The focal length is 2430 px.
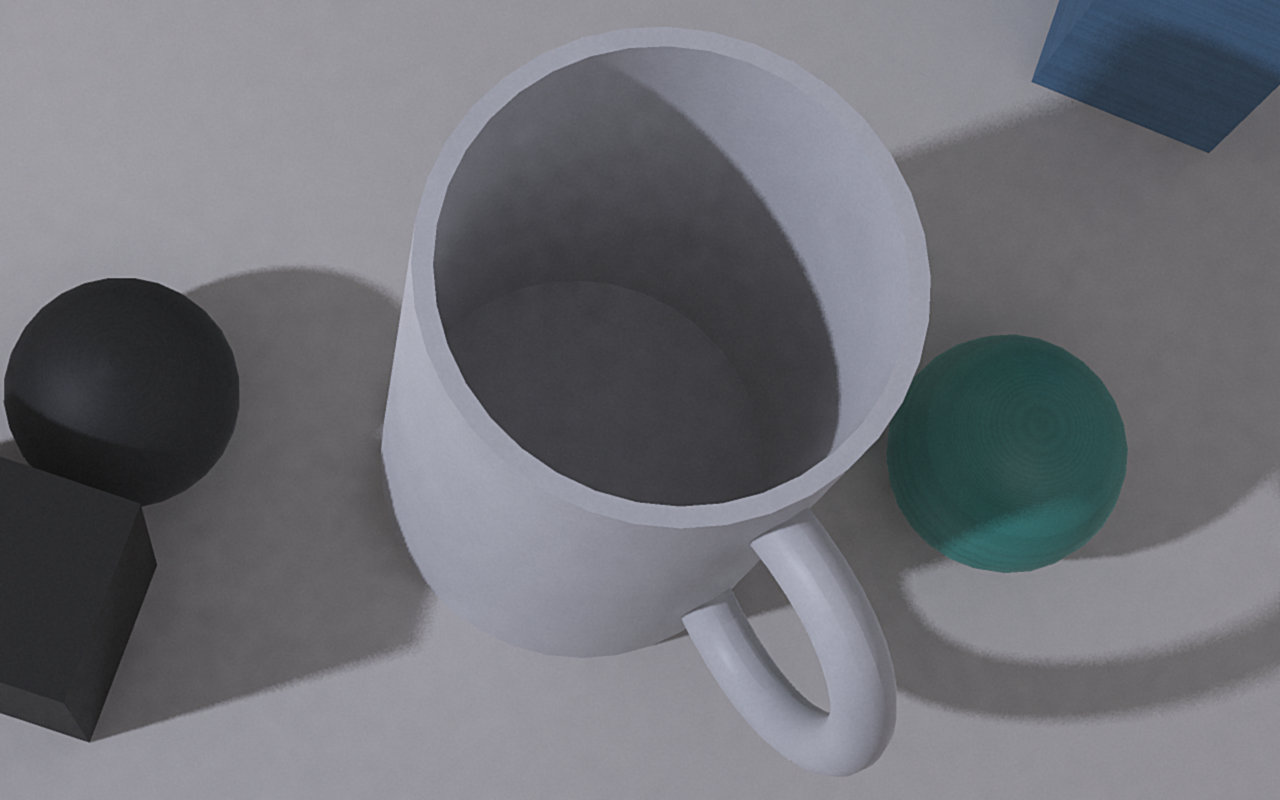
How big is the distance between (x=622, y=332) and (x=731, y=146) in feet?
0.266

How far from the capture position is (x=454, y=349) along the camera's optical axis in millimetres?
445

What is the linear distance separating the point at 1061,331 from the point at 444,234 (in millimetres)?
151

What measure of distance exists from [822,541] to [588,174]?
82mm

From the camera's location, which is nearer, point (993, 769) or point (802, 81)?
point (802, 81)

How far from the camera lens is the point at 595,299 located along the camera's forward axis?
1.480 ft

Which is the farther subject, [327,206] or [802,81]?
[327,206]

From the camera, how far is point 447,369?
0.329 meters

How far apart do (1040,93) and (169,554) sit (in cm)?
19.1

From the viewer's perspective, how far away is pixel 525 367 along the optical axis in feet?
1.463

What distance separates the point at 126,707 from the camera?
0.424m

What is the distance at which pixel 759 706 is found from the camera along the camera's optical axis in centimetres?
40.4

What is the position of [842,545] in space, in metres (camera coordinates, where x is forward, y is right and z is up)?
(0.450, 0.038, -0.027)

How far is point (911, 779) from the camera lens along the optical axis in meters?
0.440

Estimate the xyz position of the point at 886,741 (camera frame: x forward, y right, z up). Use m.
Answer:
(0.362, 0.037, -0.051)

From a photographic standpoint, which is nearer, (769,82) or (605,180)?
(769,82)

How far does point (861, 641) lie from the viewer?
0.345m
